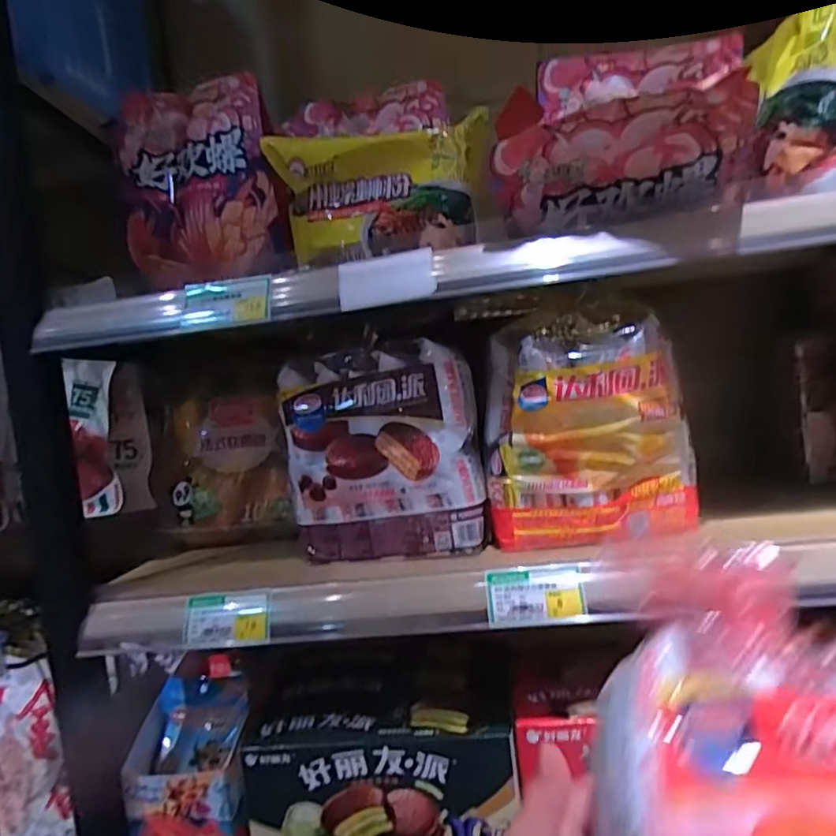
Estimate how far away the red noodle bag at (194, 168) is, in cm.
63.3
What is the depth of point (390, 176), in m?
0.58
